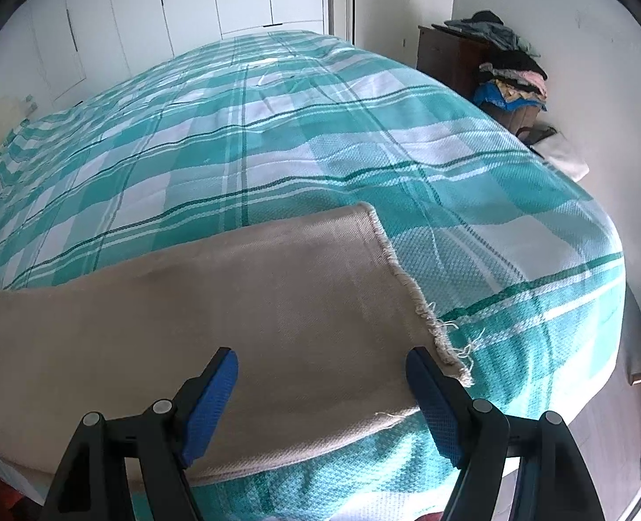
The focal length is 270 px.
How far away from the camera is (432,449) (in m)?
0.099

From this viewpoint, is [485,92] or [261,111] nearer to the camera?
[261,111]

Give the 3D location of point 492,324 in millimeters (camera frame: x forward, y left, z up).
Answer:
(125, -95, -34)

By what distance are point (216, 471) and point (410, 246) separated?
0.581 ft

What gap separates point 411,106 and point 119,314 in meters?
0.405

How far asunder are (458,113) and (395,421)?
0.373m

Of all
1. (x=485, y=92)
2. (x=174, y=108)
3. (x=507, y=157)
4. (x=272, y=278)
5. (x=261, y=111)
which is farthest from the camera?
(x=485, y=92)

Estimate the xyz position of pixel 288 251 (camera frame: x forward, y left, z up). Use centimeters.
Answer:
(16.8, 2.0, 0.6)

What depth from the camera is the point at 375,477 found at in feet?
0.308

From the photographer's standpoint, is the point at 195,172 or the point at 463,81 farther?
the point at 463,81

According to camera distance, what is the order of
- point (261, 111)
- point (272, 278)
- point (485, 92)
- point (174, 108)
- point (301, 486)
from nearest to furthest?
1. point (301, 486)
2. point (272, 278)
3. point (261, 111)
4. point (174, 108)
5. point (485, 92)

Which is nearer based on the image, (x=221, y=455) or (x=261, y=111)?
(x=221, y=455)

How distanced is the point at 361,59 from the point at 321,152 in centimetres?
35.0

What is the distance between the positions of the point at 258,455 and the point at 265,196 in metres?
0.211

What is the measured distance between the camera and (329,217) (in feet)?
0.591

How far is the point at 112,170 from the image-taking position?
32.5cm

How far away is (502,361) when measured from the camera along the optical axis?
11.2 cm

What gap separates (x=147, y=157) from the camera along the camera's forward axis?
328mm

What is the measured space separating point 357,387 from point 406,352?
1.14 inches

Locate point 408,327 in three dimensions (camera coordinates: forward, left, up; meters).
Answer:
(0.127, -0.044, -0.033)

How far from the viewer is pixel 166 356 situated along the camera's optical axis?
0.424ft

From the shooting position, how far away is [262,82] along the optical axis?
1.495 feet

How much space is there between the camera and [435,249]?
0.575 feet
